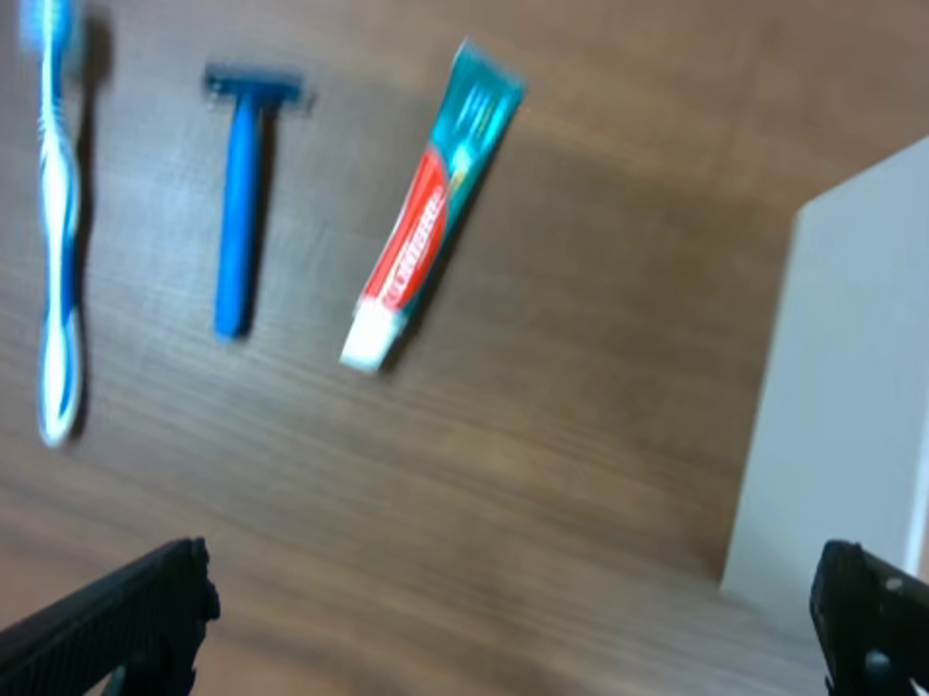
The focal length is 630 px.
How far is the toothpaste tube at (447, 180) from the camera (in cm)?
27.9
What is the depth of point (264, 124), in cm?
26.9
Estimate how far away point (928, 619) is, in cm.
7.0
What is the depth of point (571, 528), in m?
0.271
